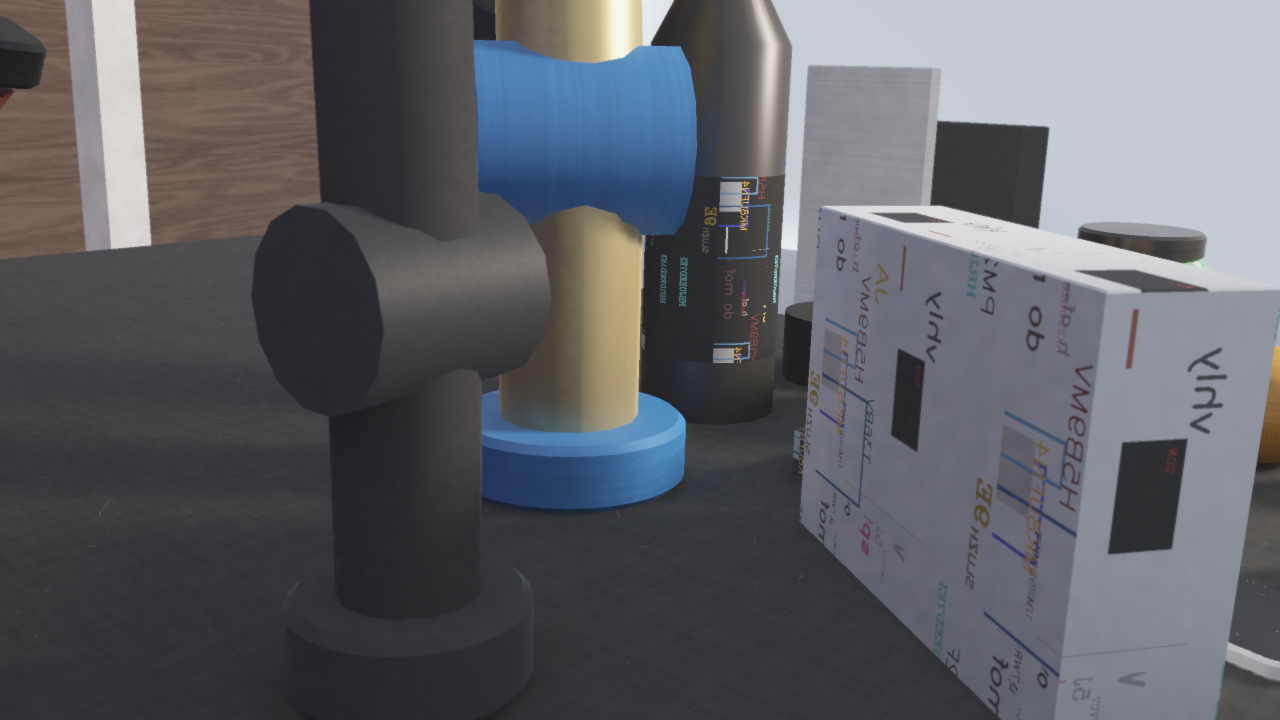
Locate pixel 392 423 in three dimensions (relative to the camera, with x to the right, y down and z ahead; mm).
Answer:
(-79, 20, 381)

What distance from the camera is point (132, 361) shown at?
2.834 ft

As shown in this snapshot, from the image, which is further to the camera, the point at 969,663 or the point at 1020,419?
the point at 969,663

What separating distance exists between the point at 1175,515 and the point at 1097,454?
3.8cm

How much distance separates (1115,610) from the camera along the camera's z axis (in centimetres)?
37.6

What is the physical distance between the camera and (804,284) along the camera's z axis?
9.534 ft

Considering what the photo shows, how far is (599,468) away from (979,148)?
2.73m

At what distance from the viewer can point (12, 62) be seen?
2.149ft

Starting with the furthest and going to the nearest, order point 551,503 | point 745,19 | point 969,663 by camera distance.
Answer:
point 745,19, point 551,503, point 969,663

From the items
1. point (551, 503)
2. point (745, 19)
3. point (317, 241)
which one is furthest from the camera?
point (745, 19)

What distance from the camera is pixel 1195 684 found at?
1.284 ft

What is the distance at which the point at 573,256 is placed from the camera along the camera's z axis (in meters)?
0.59

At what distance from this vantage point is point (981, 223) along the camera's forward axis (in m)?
0.50

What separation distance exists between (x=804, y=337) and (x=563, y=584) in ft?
1.24

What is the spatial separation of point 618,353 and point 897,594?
0.643 ft

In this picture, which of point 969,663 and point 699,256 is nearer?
point 969,663

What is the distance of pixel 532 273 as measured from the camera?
1.307 ft

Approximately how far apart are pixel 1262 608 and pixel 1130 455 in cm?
17.9

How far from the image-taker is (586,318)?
594mm

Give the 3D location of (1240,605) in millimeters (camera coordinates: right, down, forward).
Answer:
(248, 101, 490)

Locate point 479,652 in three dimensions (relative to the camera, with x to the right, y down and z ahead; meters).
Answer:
(-0.053, 0.097, 0.392)

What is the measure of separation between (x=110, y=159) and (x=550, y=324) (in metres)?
1.30

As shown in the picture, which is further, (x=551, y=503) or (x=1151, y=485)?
(x=551, y=503)
